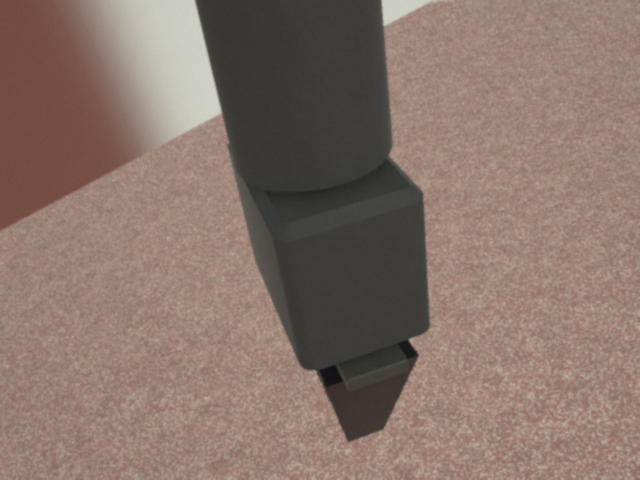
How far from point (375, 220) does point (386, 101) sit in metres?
0.04

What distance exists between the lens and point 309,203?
19.8 centimetres

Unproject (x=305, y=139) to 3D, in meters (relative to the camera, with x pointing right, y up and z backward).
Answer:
(-0.004, 0.029, -0.188)

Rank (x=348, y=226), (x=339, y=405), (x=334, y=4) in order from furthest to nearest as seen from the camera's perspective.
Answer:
(x=339, y=405), (x=348, y=226), (x=334, y=4)

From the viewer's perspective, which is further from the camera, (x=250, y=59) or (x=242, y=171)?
(x=242, y=171)

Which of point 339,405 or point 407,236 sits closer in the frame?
point 407,236

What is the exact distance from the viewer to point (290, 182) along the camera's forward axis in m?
0.20

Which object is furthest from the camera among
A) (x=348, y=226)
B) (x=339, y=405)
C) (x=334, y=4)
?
(x=339, y=405)

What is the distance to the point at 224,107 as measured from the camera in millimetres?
197

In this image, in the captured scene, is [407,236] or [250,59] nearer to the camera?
[250,59]

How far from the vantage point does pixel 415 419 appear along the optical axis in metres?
1.63

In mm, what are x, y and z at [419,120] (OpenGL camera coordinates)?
(495, 595, -3289)

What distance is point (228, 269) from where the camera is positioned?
2.54m

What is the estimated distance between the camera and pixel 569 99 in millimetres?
3006

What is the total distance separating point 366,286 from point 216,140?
3.79 metres

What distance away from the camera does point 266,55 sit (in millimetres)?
175

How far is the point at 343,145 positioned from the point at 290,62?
0.03 m

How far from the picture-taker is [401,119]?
11.049 feet

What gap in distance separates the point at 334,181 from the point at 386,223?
2.0 centimetres

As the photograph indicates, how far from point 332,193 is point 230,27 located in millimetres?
57

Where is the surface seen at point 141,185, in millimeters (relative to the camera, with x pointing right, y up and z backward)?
(-972, 297, -3598)

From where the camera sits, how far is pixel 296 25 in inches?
6.67

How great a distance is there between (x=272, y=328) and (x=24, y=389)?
87.4 cm
